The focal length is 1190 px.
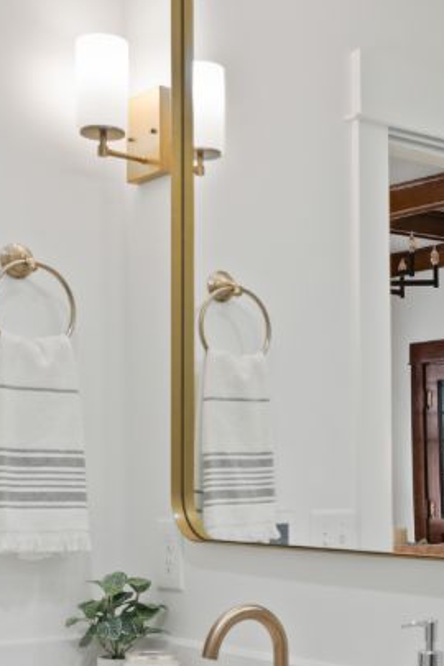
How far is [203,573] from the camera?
1993 millimetres

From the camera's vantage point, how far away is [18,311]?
2111 millimetres

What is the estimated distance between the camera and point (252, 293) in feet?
6.37

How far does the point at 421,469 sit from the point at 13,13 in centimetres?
112

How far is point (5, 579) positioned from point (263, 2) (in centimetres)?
104

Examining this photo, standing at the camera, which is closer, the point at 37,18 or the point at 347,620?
the point at 347,620

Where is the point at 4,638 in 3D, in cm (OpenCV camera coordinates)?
(-37, 52, 202)

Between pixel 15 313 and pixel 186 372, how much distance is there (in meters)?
0.31

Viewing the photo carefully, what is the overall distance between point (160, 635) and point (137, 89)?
3.25 ft

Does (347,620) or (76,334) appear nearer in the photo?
(347,620)

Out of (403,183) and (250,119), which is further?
(250,119)

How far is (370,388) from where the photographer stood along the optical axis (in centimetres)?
168

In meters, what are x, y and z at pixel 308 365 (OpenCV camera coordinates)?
(0.13, 0.05, 1.80)

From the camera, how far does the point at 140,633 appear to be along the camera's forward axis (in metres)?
2.01

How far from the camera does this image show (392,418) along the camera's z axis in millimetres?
1637

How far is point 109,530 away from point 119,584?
0.16m

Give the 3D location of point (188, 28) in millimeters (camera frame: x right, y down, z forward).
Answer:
(-53, -510, 2131)

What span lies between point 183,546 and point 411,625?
2.28 feet

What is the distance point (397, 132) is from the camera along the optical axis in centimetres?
167

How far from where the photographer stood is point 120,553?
218 centimetres

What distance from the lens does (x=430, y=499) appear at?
61.5 inches
